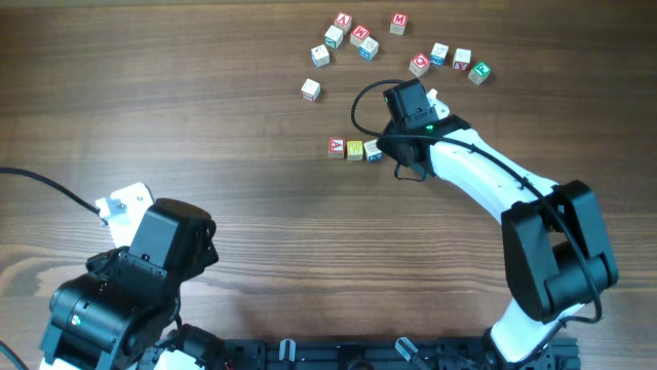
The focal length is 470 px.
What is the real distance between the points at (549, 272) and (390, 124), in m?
0.422
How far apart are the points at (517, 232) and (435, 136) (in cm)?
21.3
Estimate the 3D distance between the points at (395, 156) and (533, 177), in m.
0.335
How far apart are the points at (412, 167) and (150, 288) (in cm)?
51.5
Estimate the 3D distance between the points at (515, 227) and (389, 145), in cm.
39.3
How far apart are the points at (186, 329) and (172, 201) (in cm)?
30.7
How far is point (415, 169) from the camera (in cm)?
82.6
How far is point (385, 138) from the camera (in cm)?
82.0
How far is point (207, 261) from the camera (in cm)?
59.9
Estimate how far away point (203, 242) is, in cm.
59.3
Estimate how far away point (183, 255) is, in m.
0.461
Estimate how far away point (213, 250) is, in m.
0.599
